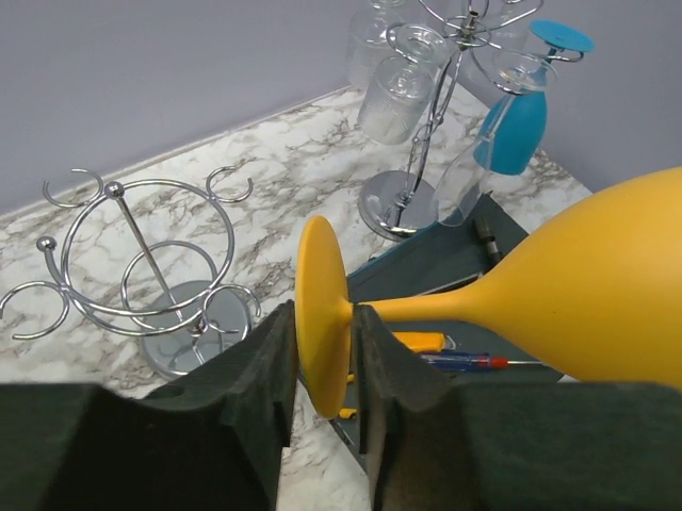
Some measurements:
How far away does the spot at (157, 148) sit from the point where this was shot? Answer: 725 mm
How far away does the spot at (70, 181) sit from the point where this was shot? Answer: 665 mm
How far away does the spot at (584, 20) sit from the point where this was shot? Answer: 737 mm
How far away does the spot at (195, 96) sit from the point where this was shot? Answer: 695 mm
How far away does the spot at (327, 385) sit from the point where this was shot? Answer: 140 mm
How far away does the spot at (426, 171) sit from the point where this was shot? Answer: 801 mm
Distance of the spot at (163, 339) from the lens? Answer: 543 mm
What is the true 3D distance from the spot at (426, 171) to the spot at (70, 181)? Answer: 615 mm
